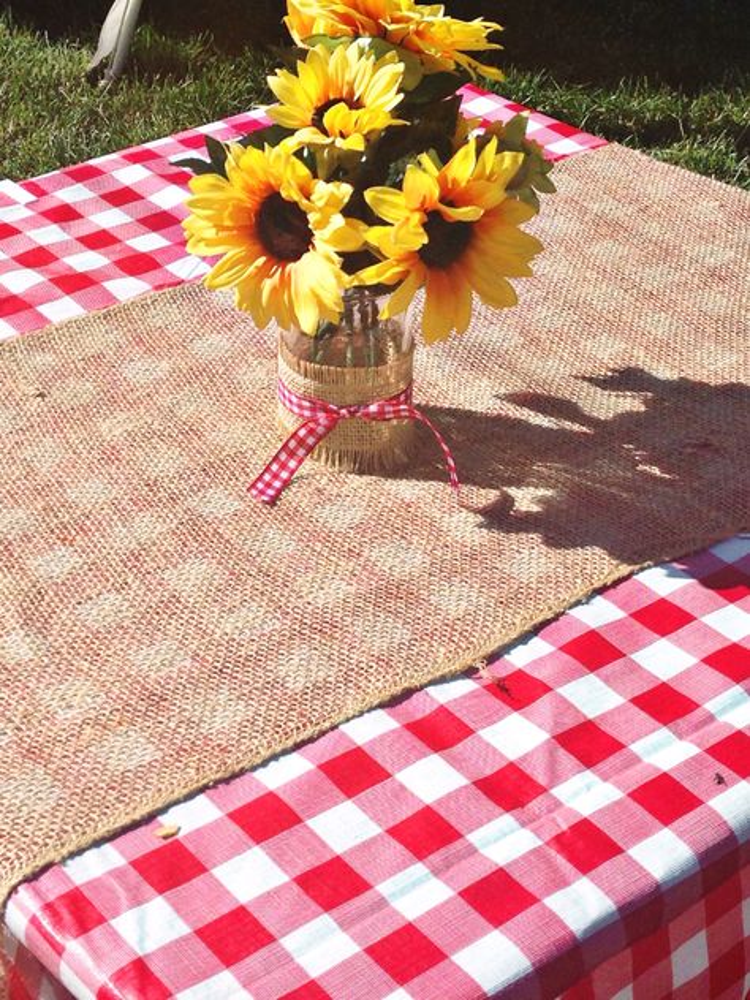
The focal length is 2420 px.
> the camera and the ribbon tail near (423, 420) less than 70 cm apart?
no
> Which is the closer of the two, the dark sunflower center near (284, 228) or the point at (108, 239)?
the dark sunflower center near (284, 228)
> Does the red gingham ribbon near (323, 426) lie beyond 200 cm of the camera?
no
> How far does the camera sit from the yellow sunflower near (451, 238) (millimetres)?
roughly 1354 mm
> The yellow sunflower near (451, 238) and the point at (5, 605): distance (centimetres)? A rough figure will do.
roughly 33 cm
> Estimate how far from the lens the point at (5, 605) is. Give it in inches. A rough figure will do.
roughly 55 in
